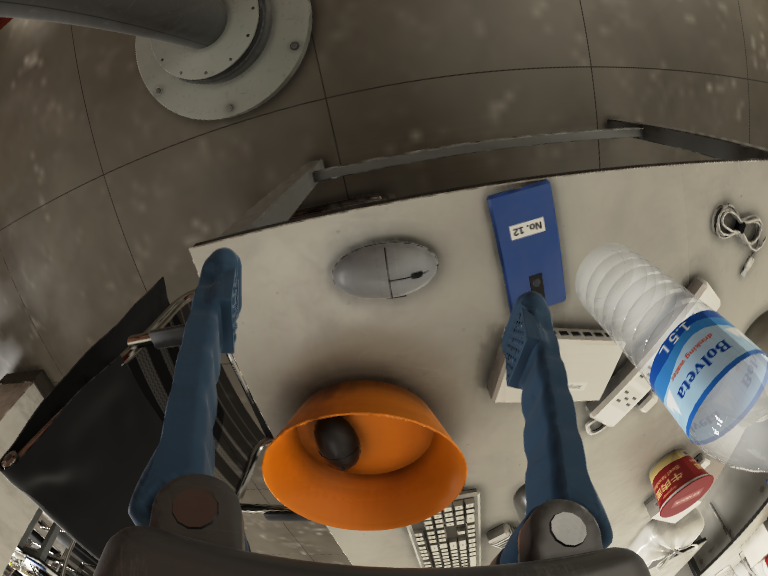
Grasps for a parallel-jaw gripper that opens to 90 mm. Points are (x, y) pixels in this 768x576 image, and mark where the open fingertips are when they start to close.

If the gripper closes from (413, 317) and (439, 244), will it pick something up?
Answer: No

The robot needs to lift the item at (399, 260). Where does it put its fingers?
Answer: [[352, 242], [419, 291]]

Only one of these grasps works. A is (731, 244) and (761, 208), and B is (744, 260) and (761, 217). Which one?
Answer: A

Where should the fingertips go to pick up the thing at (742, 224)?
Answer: [[731, 242], [742, 209]]

